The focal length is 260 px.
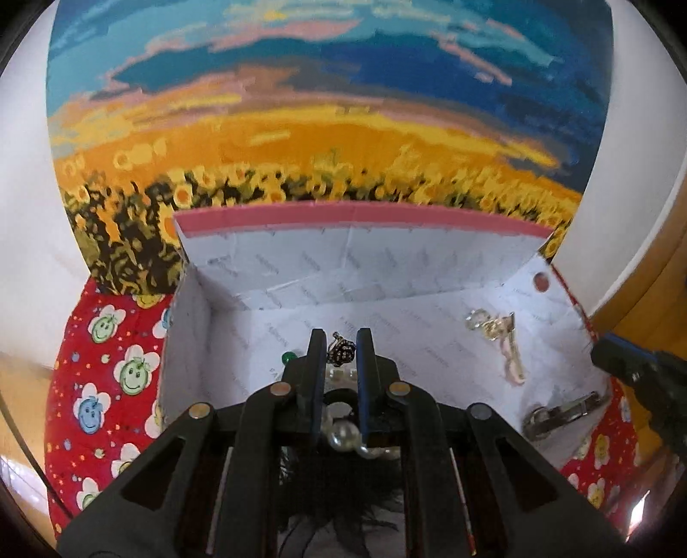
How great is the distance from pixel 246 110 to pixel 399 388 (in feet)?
0.481

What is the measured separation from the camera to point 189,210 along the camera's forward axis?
111 mm

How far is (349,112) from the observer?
126 millimetres

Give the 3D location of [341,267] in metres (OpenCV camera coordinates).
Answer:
(0.002, -0.004, 0.172)

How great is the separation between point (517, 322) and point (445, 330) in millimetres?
85

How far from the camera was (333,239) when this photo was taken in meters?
0.149

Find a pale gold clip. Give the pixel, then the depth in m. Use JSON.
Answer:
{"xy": [511, 344], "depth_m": 0.176}

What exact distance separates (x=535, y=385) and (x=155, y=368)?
0.944ft

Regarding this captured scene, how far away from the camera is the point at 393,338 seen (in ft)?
0.590

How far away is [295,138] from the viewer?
5.15 inches

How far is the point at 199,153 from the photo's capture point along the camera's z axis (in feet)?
0.406

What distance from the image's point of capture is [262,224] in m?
0.129

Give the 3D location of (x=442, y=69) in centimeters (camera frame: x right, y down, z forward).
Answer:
(6.1, -12.0, 11.2)

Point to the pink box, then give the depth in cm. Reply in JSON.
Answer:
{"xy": [357, 213], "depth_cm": 13.5}

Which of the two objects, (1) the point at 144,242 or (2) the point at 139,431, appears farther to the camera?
(1) the point at 144,242

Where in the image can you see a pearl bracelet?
[344, 436]

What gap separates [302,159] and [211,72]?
0.075m

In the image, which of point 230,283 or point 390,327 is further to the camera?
point 390,327

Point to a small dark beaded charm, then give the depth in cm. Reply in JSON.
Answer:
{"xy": [341, 353], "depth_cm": 12.8}

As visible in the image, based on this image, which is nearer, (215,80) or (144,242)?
(215,80)

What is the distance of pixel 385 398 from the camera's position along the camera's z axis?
7.5cm
